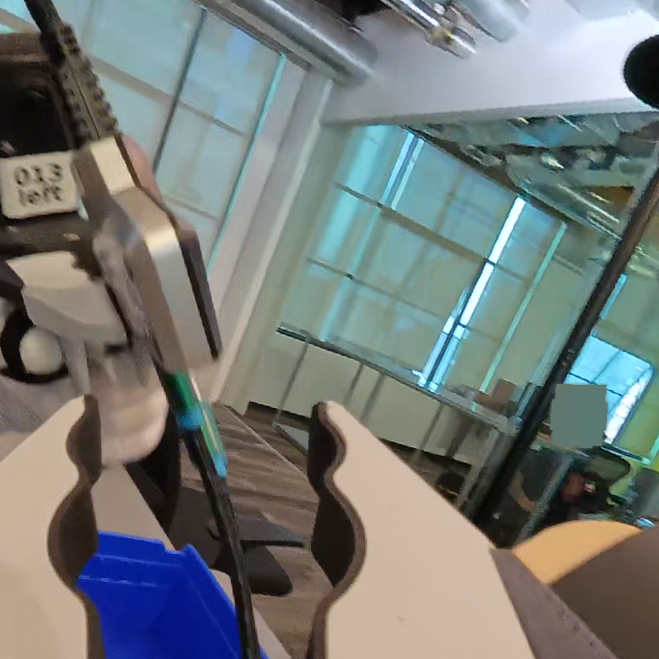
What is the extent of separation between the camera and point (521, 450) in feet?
6.101

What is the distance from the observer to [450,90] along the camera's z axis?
14.876ft

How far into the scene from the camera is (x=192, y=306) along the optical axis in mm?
163

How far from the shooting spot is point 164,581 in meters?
0.637

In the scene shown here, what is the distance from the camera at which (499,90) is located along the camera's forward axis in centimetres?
418.1

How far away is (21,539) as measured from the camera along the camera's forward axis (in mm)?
82

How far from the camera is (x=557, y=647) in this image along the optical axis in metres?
0.077

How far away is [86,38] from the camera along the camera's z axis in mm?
4955

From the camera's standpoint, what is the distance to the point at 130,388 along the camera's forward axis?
30.6cm
